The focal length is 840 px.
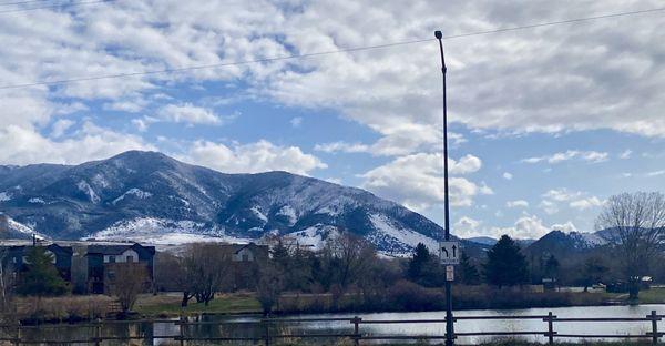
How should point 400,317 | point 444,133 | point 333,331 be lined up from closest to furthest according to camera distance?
point 444,133 < point 333,331 < point 400,317

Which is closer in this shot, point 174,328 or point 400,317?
point 174,328

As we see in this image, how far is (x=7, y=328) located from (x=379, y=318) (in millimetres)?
40328

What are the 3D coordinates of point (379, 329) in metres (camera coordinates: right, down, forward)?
(3.26, 10.85, 57.88)

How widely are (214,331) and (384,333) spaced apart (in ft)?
41.6

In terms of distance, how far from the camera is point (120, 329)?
5897cm

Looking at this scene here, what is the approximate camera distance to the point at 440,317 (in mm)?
74188

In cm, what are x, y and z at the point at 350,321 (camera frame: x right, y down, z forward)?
(78, 628, 3547)

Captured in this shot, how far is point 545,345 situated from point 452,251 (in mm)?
5986

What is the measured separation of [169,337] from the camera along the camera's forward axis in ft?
119

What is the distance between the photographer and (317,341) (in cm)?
3794

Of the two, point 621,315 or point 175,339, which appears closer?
point 175,339

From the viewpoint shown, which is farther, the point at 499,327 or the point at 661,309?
the point at 661,309

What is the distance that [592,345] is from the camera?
31781 mm

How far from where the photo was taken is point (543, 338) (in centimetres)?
4175

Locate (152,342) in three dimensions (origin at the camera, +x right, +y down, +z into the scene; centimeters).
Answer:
(-934, 877, 4338)

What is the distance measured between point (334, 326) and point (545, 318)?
33269 millimetres

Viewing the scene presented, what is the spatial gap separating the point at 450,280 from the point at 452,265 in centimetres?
53

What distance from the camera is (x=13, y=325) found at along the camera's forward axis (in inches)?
1674

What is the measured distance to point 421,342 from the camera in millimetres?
34594

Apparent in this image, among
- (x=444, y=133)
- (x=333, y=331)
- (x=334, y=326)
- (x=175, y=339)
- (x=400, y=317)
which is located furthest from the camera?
(x=400, y=317)

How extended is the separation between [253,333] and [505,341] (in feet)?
76.6

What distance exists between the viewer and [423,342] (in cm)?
3469
